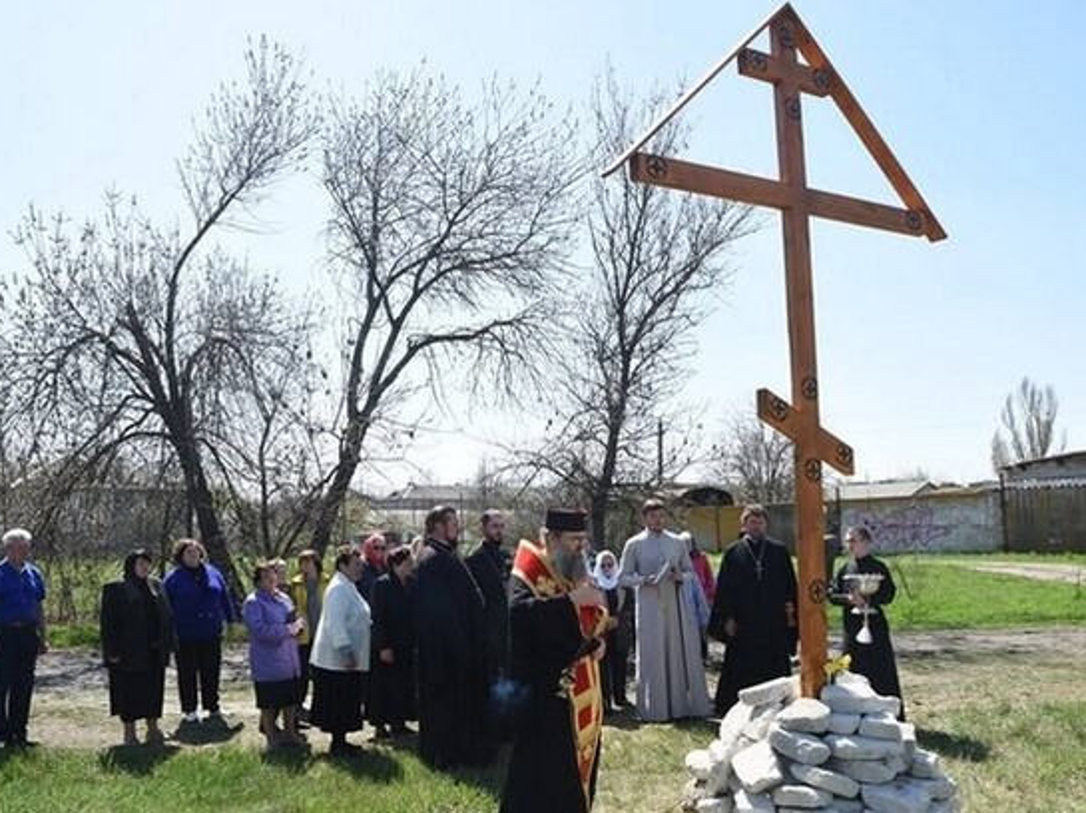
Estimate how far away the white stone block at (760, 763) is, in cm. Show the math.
Opposite edges: (741, 748), (769, 791)
True size ≈ 23.8 cm
Size in the image = sqrt((769 - 741)^2 + (791 - 748)^2) = 51 px
Focal length ≈ 1140 px
Depth = focal length * true size / size in the image = 1140 * 23.8 / 51 = 532.0 cm
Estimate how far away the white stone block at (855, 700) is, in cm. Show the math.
Opposite edges: (820, 699), (883, 699)
True size ≈ 29.4 cm
Size in the image = 883 - 820 = 63 px
Depth = focal length * true size / size in the image = 1140 * 29.4 / 63 = 532.0 cm
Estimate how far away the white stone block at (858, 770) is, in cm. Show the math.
Opposite edges: (833, 770), (895, 770)
True size ≈ 28.0 cm
Size in the image = 895 - 833 = 62 px
Depth = focal length * true size / size in the image = 1140 * 28.0 / 62 = 514.8 cm
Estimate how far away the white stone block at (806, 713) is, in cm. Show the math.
Opposite edges: (777, 714), (829, 720)
True size ≈ 24.6 cm
Size in the image = sqrt((829 - 777)^2 + (720 - 714)^2) = 52 px
Depth = focal length * true size / size in the image = 1140 * 24.6 / 52 = 539.3 cm
